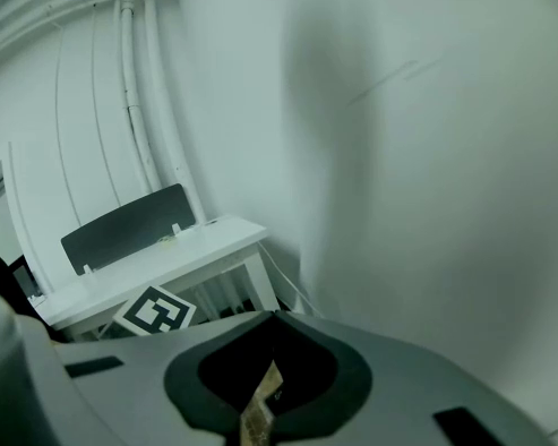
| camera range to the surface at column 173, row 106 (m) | 0.853 |
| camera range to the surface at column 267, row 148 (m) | 0.522 |
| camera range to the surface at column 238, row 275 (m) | 1.139 |
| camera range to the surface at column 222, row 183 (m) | 1.052 |
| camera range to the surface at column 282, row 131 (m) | 0.425 |
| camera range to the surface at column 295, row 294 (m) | 0.840 |
